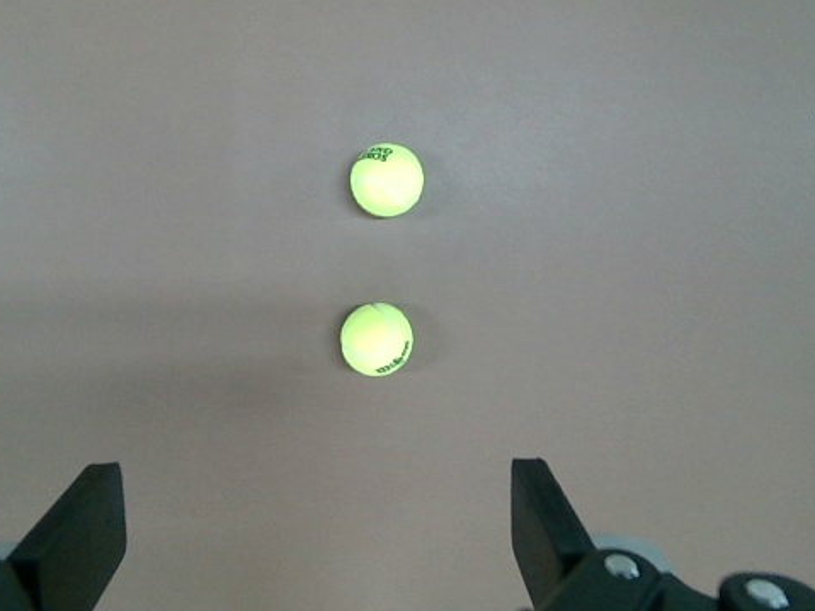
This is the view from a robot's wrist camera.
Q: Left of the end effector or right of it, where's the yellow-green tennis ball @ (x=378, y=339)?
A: right
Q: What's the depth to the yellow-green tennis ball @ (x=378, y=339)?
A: 59.4 centimetres
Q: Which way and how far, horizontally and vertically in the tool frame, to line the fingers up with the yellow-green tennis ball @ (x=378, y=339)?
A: 3.0 centimetres right / 8.6 centimetres down
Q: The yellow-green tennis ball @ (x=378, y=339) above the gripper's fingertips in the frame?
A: yes
